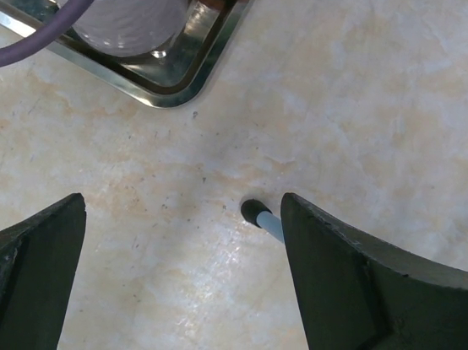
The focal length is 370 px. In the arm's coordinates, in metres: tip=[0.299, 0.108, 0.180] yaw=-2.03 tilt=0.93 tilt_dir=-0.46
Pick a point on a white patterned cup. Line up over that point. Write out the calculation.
White patterned cup: pixel (133, 17)
Spot straight below the gripper: (185, 185)
Gap right in the picture ≈ -0.033 m
Gap up in the picture ≈ 0.112 m
Picture right, in the arm's axes = (cos(yaw), sin(yaw)) = (cos(-2.03), sin(-2.03)) = (-0.443, -0.896)
Picture up, in the arm's axes = (-sin(yaw), cos(yaw)) = (0.896, -0.443)
Move = gap right × picture right + gap up × picture up = -0.033 × (-0.443, -0.896) + 0.112 × (0.896, -0.443) = (0.115, -0.020) m
Target = tip + move = (0.299, 0.108) + (0.115, -0.020) = (0.414, 0.088) m
Distance to move = √(0.115² + (-0.020)²) = 0.117 m
Lined up before the move (within 0.02 m)? 0.117 ≥ 0.02, so no
